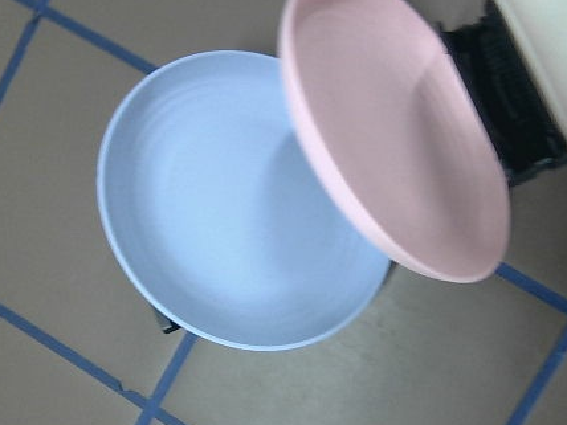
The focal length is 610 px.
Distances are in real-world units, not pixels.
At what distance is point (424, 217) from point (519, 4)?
12.5 centimetres

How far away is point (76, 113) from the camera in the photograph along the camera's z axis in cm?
50.2

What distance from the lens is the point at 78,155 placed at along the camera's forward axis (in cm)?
50.1

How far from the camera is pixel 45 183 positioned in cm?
50.8

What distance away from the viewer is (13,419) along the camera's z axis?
51.4 centimetres

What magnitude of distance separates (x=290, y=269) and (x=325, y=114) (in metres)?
0.139

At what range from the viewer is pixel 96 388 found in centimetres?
49.7

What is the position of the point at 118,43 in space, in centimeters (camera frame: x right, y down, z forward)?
(-12.8, -13.2, 49.3)

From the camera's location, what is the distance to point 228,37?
1.550 feet

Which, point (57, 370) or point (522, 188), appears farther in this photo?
point (57, 370)

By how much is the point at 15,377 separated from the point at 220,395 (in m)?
0.174

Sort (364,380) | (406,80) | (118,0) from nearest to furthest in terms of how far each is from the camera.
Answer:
(406,80) < (364,380) < (118,0)

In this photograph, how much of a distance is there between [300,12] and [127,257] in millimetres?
178

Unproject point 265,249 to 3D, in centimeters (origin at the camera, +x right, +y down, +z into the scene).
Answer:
(-1.2, 2.6, 42.5)

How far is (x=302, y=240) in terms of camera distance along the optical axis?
0.426m

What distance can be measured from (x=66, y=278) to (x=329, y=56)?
292 millimetres

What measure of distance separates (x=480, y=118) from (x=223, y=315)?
0.684 ft

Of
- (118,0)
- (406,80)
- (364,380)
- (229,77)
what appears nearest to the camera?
(406,80)

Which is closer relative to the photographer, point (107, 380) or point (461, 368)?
point (461, 368)

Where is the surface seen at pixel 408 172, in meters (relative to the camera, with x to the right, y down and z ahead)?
(0.073, -0.023, 0.353)

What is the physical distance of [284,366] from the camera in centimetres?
46.3

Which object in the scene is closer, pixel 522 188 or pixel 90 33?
pixel 522 188

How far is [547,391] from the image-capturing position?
41.9cm
